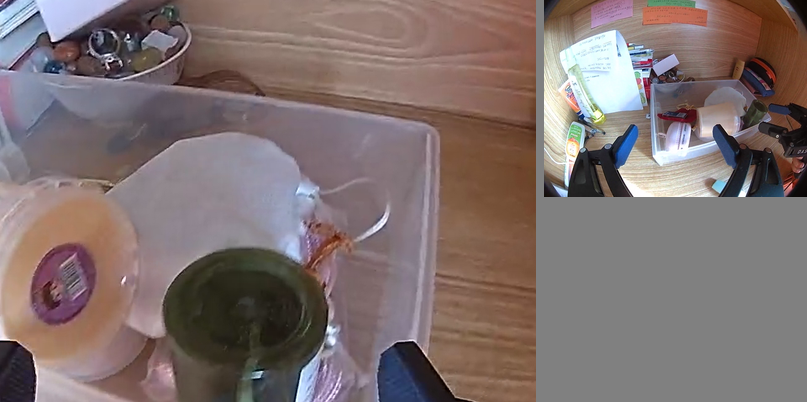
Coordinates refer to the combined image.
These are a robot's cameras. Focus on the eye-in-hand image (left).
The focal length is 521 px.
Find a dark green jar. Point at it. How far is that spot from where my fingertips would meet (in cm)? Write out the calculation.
Where the fingertips would meet: at (208, 359), depth ≈ 12.9 cm
Dark green jar: at (245, 329), depth ≈ 12.0 cm
Ahead = object depth - fingertip depth = 12.0 - 12.9 = -0.9 cm
Right of the fingertips ≈ 0.9 cm
Down from the fingertips ≈ -1.0 cm
Straight-line distance = √(ahead² + right² + down²) = √((-0.9)² + 0.9² + (-1.0)²) = 1.6 cm
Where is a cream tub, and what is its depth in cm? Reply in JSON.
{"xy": [43, 271], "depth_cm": 16.2}
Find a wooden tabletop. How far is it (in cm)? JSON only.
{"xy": [506, 246], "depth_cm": 25.2}
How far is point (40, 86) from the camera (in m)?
0.274
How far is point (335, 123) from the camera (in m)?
0.227
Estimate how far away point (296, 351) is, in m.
0.115
